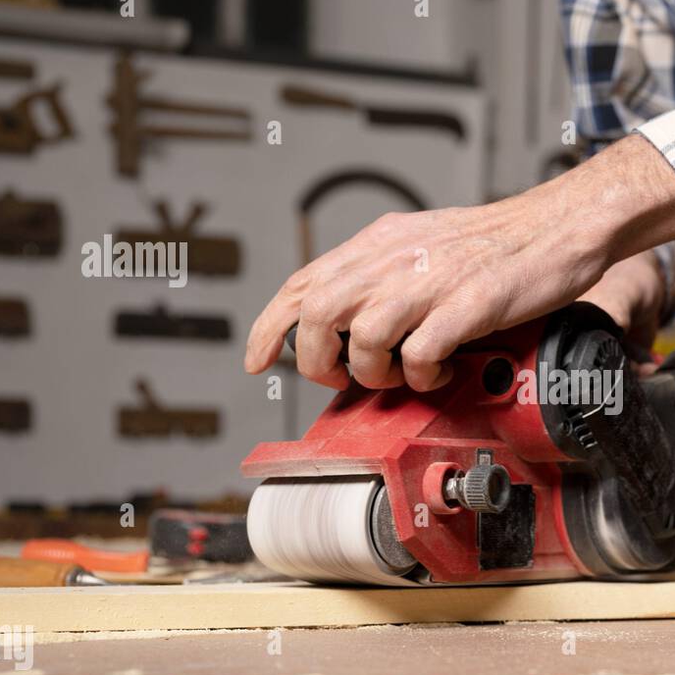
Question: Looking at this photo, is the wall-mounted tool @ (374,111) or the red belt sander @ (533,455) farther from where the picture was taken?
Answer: wall-mounted tool

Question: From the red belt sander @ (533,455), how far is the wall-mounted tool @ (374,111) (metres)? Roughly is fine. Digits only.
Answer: 1.9

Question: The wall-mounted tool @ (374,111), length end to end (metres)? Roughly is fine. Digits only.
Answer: 0.3

